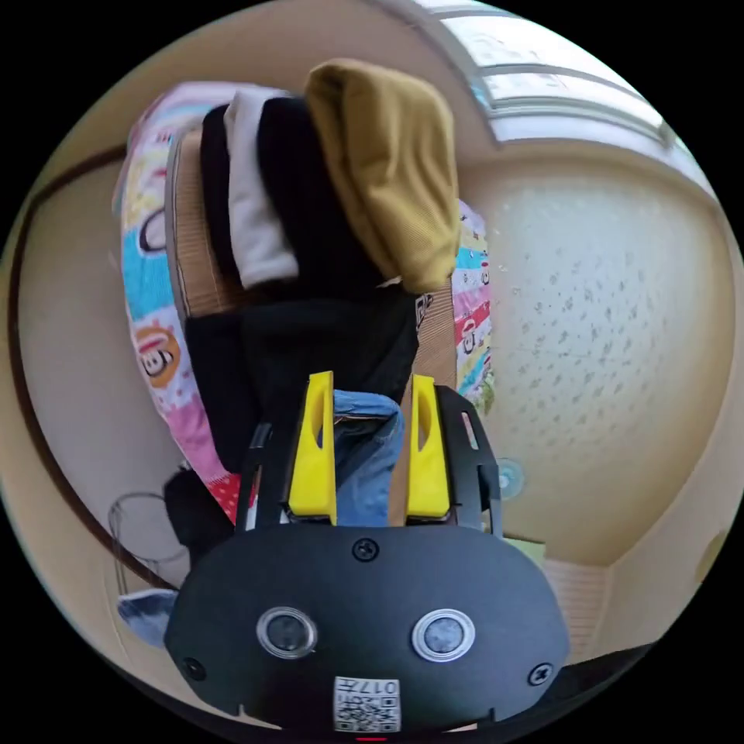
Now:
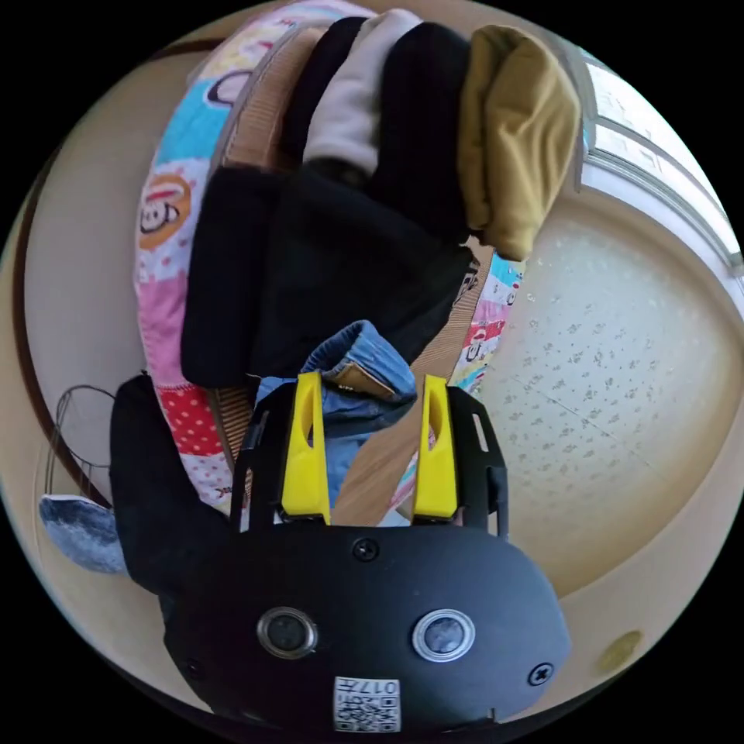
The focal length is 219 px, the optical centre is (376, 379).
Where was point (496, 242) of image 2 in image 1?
[412, 289]
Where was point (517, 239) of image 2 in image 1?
[427, 277]
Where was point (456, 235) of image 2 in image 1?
[384, 287]
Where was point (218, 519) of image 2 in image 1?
hidden
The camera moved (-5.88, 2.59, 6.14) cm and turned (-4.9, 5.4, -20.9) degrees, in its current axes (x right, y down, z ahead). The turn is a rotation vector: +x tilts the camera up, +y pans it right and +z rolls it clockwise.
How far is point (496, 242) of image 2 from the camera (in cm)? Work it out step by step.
Same point in image 1: (412, 289)
Lens distortion: too large to triangulate
Depth ≈ 17.1 cm
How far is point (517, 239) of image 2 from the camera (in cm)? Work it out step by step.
Same point in image 1: (427, 277)
Lens distortion: too large to triangulate
Depth ≈ 15.5 cm
